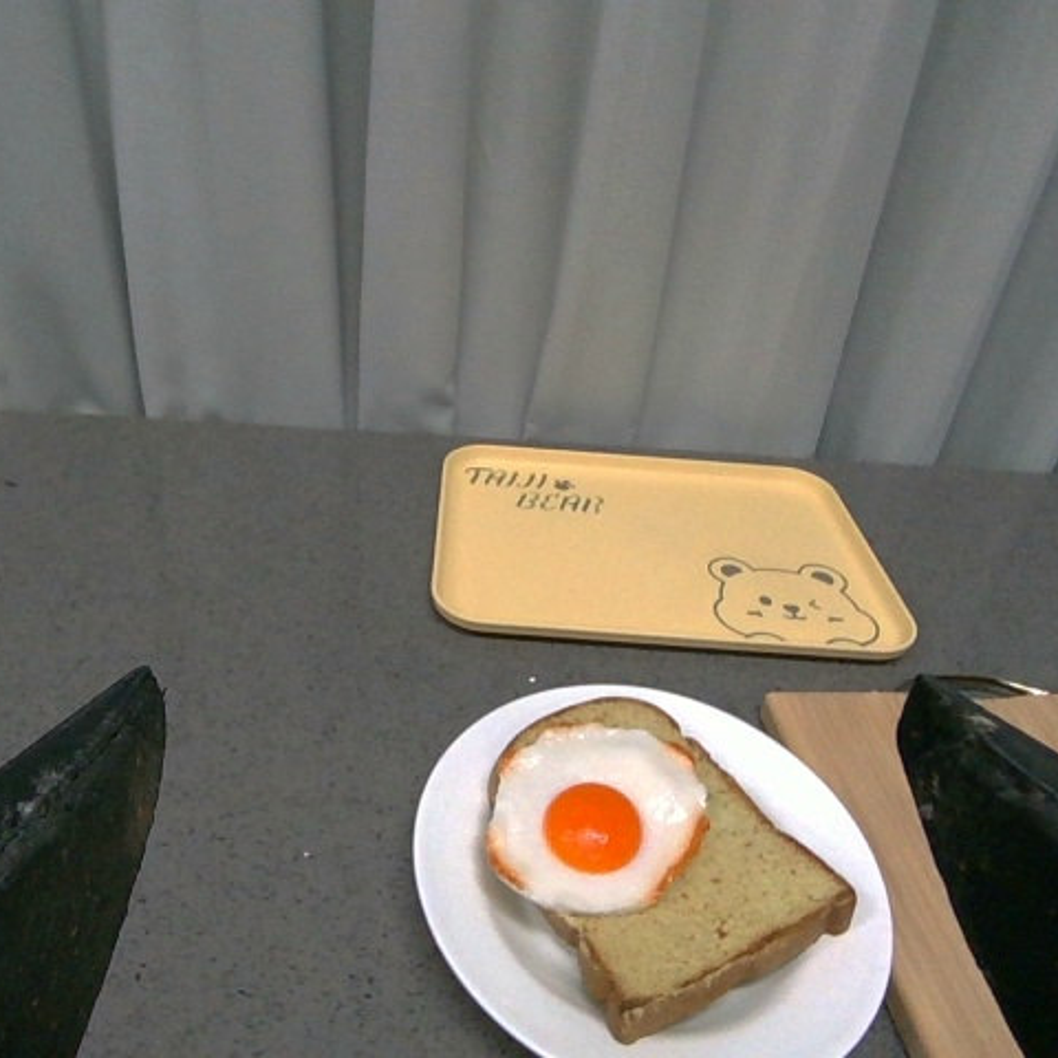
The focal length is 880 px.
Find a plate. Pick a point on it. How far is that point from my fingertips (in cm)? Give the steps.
Where the fingertips would meet: pixel (533, 702), depth ≈ 10.2 cm
Plate: pixel (805, 1012), depth ≈ 33.3 cm
Ahead = object depth - fingertip depth = 33.3 - 10.2 = 23.1 cm
Right of the fingertips ≈ 12.8 cm
Down from the fingertips ≈ 16.1 cm
Total distance = sqrt(ahead^2 + right^2 + down^2) = sqrt(23.1^2 + 12.8^2 + 16.1^2) = 30.9 cm
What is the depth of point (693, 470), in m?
0.722
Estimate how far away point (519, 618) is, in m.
0.554
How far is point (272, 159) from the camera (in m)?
0.632
